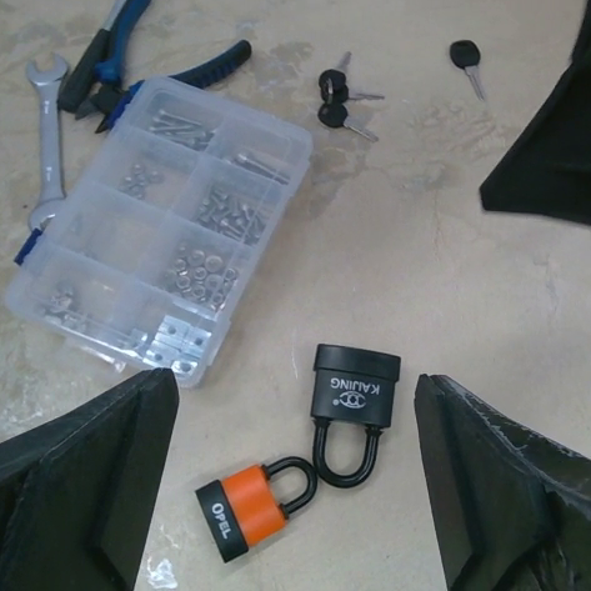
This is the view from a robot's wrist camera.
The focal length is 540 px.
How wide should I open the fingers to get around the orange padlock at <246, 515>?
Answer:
4.0 cm
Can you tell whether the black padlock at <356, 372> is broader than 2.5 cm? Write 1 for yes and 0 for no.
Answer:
1
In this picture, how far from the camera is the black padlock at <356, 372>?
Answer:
34.6 cm
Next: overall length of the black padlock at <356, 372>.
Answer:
8.8 cm
